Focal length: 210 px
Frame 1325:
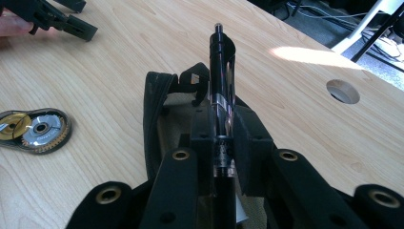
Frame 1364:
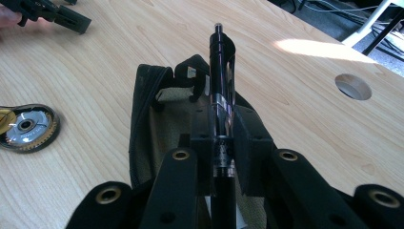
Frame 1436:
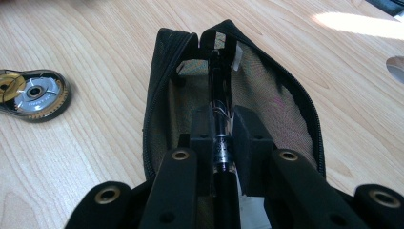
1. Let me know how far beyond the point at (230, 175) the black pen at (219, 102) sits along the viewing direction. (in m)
Around 0.034 m
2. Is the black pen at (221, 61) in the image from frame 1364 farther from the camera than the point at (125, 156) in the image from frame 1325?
No
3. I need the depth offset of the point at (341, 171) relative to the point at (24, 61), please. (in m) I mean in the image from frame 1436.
Around -0.033 m
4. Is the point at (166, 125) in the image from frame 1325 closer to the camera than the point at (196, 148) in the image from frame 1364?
No
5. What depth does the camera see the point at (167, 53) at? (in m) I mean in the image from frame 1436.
Around 0.131 m
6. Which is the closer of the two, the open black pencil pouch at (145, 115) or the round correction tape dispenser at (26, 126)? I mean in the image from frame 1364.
The open black pencil pouch
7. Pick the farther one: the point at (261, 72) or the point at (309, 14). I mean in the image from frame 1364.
The point at (309, 14)
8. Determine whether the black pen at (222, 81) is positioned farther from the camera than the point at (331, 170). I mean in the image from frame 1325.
No
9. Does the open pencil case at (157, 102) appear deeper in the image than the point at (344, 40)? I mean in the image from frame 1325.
No
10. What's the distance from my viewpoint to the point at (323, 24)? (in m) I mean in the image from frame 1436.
Around 0.271 m
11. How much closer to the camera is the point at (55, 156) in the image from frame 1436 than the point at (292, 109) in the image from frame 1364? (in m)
0.087 m
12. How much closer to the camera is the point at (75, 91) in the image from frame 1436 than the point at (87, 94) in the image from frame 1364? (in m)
0.040 m
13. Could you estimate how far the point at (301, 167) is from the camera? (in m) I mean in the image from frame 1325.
Around 0.066 m
